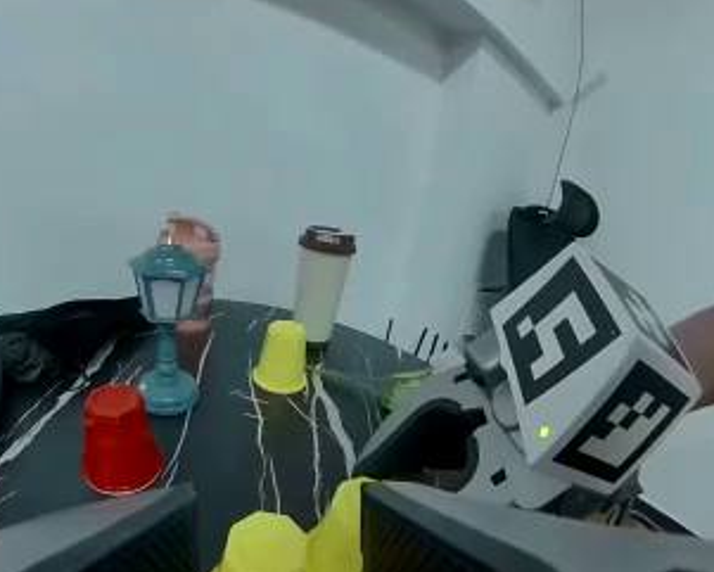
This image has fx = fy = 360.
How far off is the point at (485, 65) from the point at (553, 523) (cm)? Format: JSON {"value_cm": 119.1}
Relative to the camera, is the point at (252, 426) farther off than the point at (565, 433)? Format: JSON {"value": true}
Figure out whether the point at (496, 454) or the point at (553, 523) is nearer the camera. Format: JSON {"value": "point at (553, 523)"}
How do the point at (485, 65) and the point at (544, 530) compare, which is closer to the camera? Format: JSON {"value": "point at (544, 530)"}
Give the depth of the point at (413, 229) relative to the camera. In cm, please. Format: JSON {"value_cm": 115.1}
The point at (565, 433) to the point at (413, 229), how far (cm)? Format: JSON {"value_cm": 105.6}
